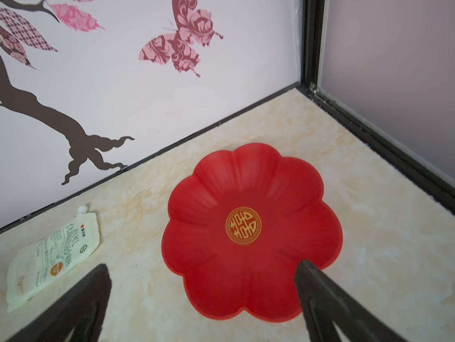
When the white pouch is pulled away from the gold emblem, which side of the white pouch goes first, right or left? Answer: left
If a laser pointer held at the white pouch put its dot on the gold emblem, in which direction across the image was it shining, left or right? Answer: right
